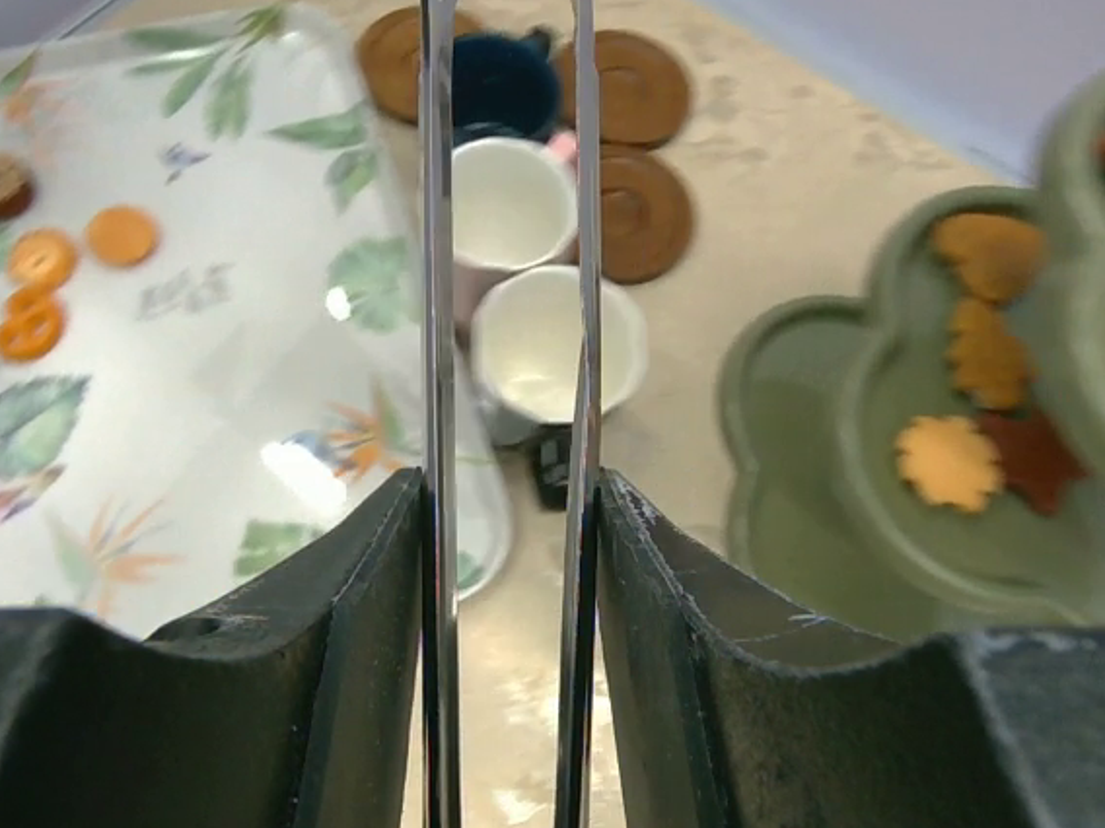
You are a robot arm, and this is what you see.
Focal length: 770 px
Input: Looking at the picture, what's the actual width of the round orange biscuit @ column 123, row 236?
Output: Roughly 4.5 cm.
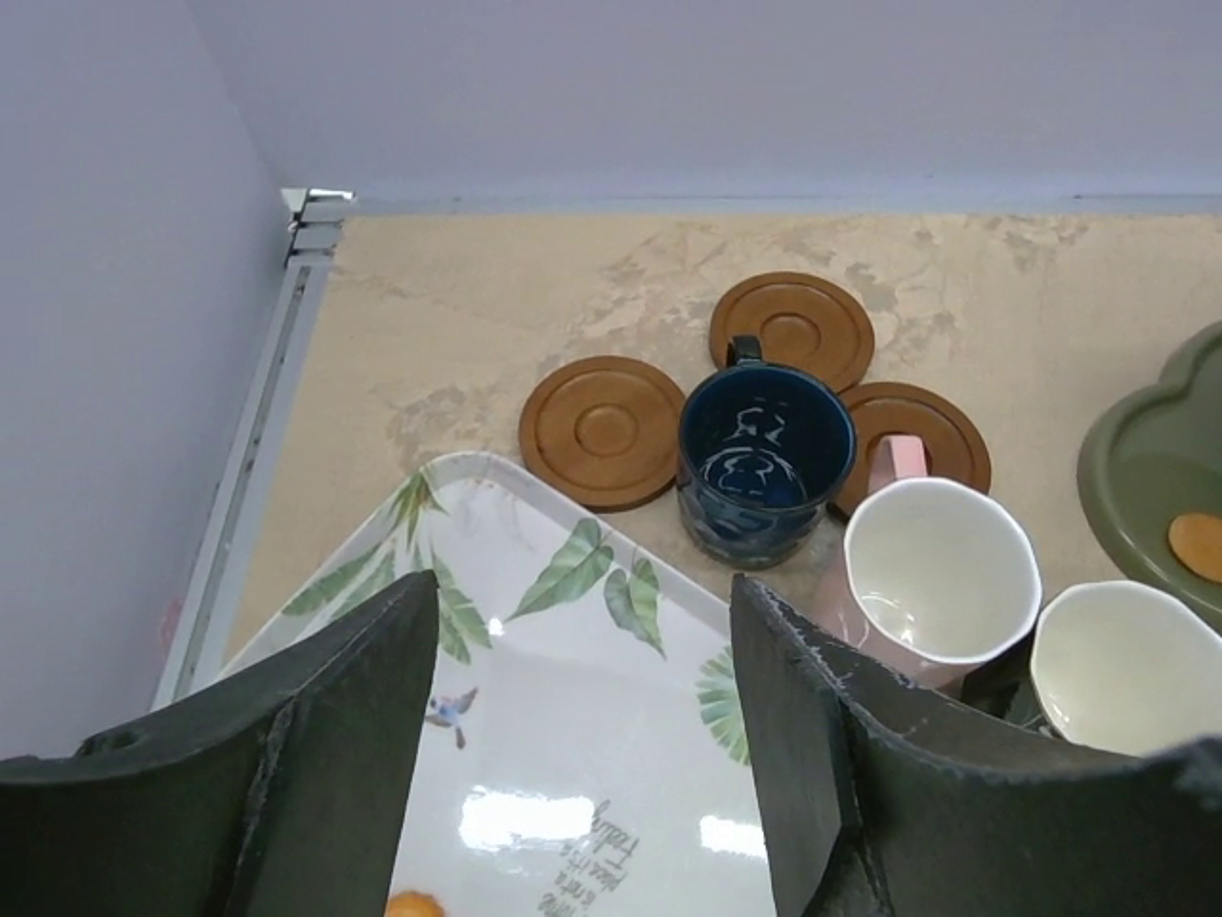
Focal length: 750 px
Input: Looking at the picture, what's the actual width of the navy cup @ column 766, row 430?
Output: Roughly 8.5 cm.
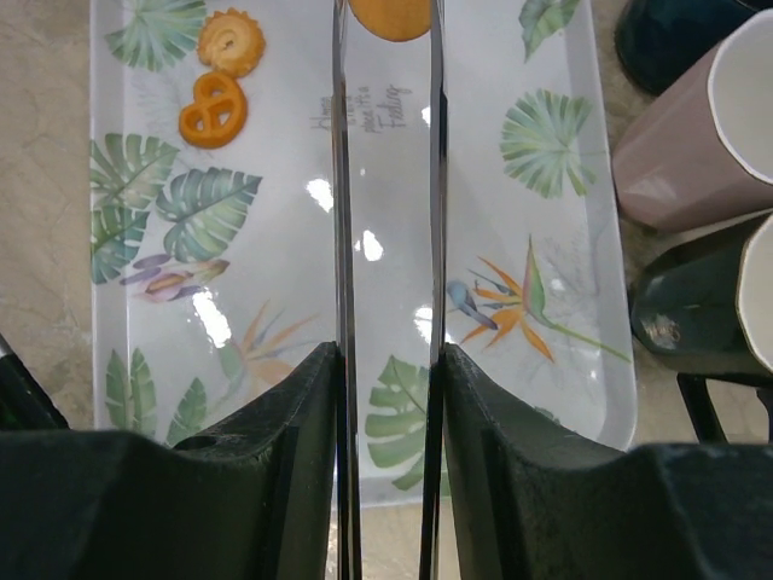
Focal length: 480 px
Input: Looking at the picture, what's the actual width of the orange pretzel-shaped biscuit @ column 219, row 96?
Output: Roughly 3.2 cm.
